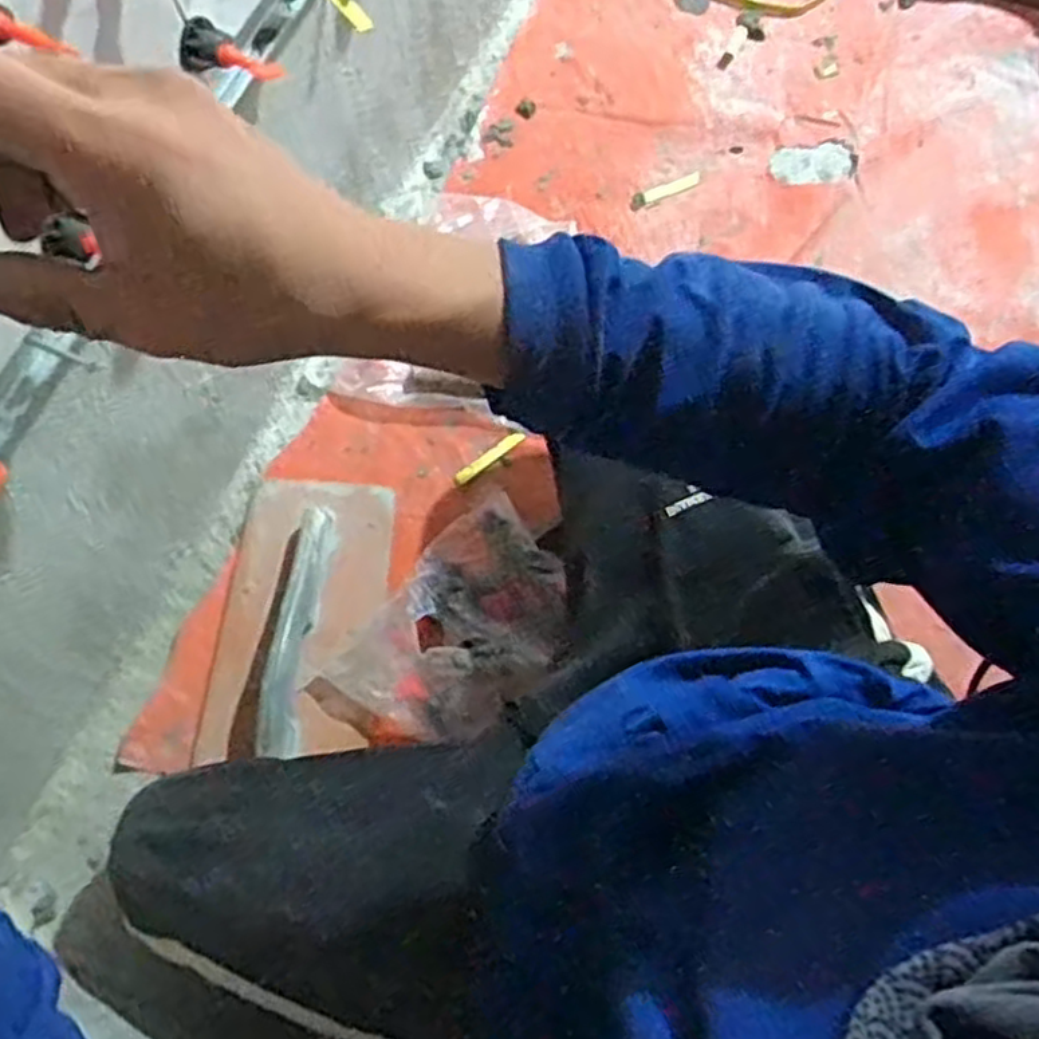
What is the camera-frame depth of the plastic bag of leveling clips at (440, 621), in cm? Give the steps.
Edges: (514, 506), (329, 715)
Physical size across the view ≈ 24.9 cm
Size in pixels = √((514 − 329)² + (715 − 506)²) = 279 px
Focal length ≈ 940 px
Distance from the camera = focal length × physical size / size in pixels = 940 × 24.9 / 279 = 83.9 cm
